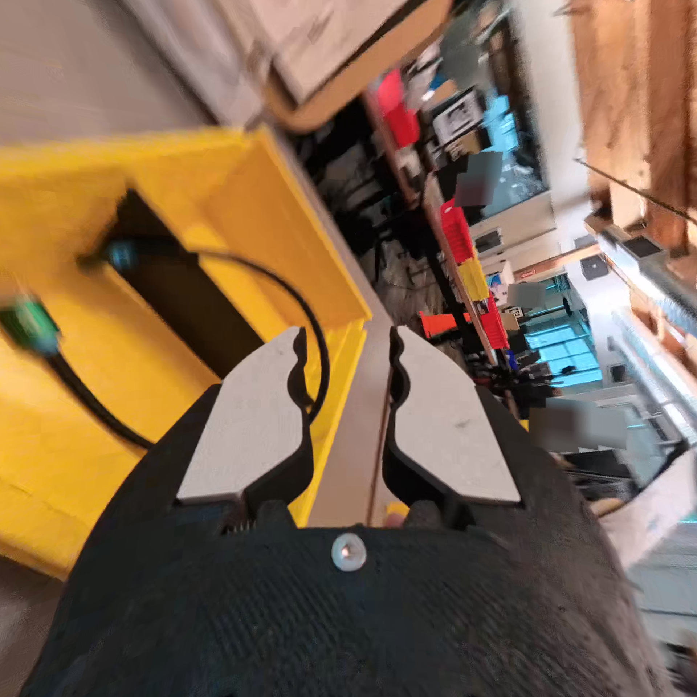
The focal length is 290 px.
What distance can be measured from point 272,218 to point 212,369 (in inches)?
6.54

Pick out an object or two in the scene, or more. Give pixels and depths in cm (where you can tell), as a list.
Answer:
- black cable [316, 324]
- blue-ended plug [121, 256]: 19.0 cm
- yellow bin [113, 396]: 20.1 cm
- green-ended hdmi plug [30, 324]: 16.7 cm

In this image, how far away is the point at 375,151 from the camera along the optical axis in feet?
4.840

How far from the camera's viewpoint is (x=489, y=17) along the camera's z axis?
454.7 centimetres

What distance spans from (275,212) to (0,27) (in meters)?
0.212

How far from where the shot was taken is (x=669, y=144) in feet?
12.592

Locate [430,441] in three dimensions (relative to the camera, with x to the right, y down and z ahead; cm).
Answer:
(2.1, 2.4, 7.4)

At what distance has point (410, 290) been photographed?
3.671 m

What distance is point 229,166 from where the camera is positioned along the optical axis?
268mm

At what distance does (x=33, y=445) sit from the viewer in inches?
6.50

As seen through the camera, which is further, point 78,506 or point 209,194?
point 209,194

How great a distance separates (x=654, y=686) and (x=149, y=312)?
294 mm

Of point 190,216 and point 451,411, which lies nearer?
point 451,411

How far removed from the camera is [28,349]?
17.1 cm

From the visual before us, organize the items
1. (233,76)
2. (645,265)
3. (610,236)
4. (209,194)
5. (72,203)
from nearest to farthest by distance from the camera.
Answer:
1. (72,203)
2. (209,194)
3. (233,76)
4. (645,265)
5. (610,236)

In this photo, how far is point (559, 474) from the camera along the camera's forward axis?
2.62 inches

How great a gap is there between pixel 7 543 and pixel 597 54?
7.467 meters

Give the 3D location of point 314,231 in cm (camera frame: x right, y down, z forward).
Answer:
(-3.5, -12.3, 30.5)
